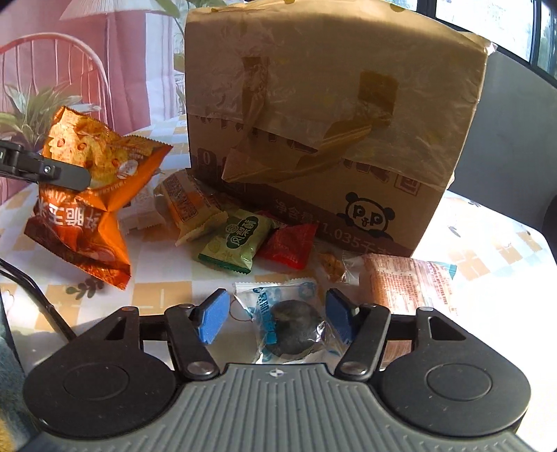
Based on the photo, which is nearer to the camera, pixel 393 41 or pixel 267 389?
pixel 267 389

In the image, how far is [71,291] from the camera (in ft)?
0.615

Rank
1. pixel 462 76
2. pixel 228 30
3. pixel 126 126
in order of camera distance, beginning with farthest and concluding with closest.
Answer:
1. pixel 126 126
2. pixel 228 30
3. pixel 462 76

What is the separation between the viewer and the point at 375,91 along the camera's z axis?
0.158 meters

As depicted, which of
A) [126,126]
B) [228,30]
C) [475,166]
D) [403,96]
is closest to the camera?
[403,96]

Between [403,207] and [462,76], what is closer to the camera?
[462,76]

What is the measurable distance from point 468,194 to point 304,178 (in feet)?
5.060

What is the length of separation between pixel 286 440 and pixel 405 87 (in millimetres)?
193

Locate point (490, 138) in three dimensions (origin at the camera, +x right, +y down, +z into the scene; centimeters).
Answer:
(118.2, -50.4, 100.8)

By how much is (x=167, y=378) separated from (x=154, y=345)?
0.117 m

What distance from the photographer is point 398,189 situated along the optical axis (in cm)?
19.0

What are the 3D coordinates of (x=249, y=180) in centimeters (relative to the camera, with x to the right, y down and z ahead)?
(-2.3, -4.1, 21.3)

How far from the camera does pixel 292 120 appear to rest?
0.207 metres

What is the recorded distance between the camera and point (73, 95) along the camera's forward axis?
0.361 m

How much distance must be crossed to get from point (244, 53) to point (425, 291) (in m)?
0.250

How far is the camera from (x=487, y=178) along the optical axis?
1141 millimetres

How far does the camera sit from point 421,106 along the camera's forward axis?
5.67 inches

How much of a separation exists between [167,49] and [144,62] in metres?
0.077

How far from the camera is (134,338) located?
2.57 inches

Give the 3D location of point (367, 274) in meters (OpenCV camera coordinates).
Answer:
(0.070, 0.034, 0.190)

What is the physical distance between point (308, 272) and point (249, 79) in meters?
0.183

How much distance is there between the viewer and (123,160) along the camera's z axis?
0.551 ft
